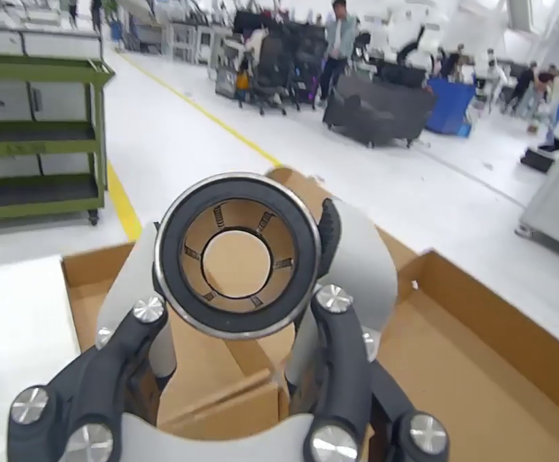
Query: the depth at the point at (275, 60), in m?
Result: 4.140 meters.
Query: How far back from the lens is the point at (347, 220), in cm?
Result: 10.4 centimeters.
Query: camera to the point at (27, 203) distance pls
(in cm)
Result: 138.5 centimeters.
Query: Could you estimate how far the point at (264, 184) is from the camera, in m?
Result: 0.099 meters.
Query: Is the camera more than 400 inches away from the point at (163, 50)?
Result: No.
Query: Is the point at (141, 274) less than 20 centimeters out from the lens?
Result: Yes.
